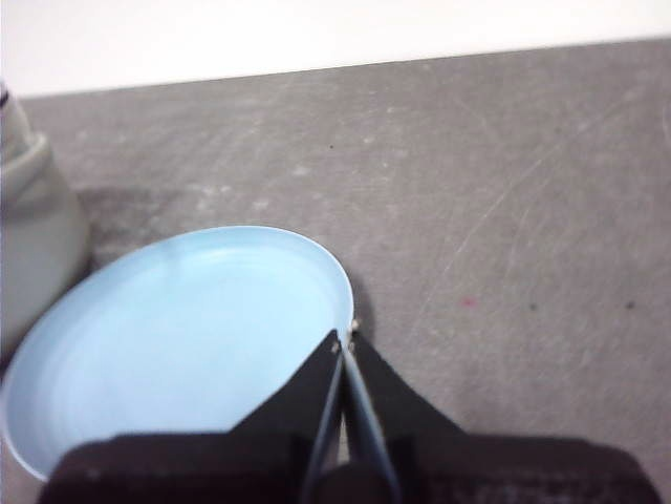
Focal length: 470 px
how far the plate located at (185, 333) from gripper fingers Close to 8.0 inches.
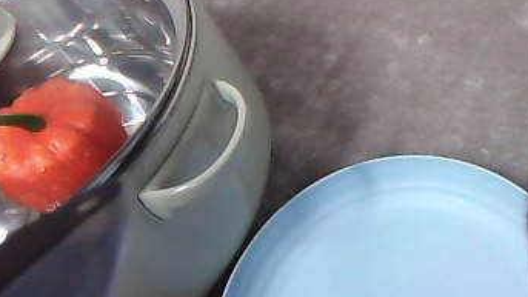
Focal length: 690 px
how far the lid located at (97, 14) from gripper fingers Close to 14.8 inches.
